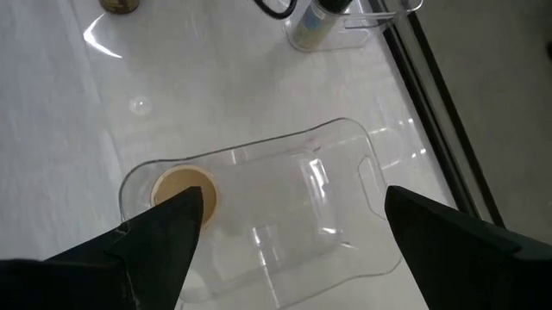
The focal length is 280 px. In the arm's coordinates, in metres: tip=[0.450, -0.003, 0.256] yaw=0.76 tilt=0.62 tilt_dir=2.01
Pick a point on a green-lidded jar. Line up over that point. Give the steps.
Green-lidded jar: pixel (321, 16)
Going straight down, the gripper lands at: (237, 213)
Error right in the image ≈ 0.093 m
Error up in the image ≈ 0.247 m
Image right, in the arm's axes = (cos(yaw), sin(yaw)) = (cos(0.76), sin(0.76)) = (0.725, 0.689)
Image up, in the arm's axes = (-sin(yaw), cos(yaw)) = (-0.689, 0.725)
Move = error right × image right + error up × image up = 0.093 × (0.725, 0.689) + 0.247 × (-0.689, 0.725) = (-0.103, 0.243) m
Goal = tip + move = (0.450, -0.003) + (-0.103, 0.243) = (0.347, 0.240) m
Length of the move = √((-0.103)² + 0.243²) = 0.264 m
Lined up to begin with (within 0.02 m)? 0.264 ≥ 0.02, so no
